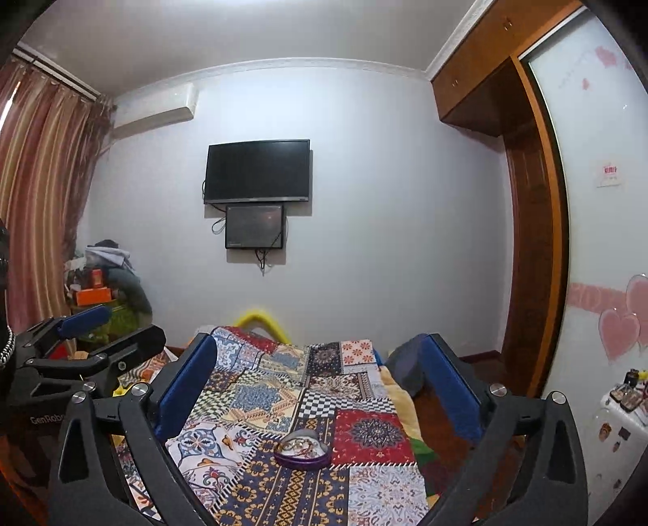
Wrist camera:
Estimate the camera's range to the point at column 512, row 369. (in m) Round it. 1.48 metres
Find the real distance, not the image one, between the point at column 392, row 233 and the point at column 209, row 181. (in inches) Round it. 52 inches
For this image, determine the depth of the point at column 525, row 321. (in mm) 1426 millimetres
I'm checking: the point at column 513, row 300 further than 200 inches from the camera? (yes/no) No
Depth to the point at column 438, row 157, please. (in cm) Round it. 165 centimetres
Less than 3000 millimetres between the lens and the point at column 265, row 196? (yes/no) Yes
